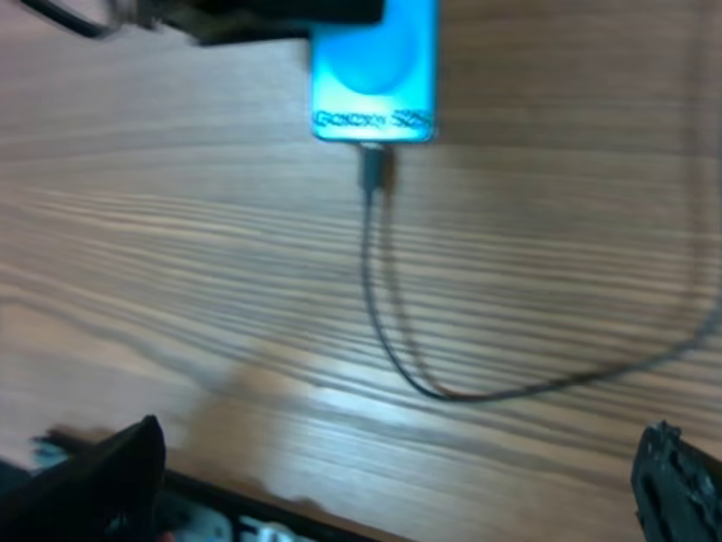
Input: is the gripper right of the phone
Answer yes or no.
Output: yes
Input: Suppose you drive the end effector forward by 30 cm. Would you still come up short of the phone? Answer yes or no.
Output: no
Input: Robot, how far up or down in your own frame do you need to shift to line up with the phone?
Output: up by 6.5 cm
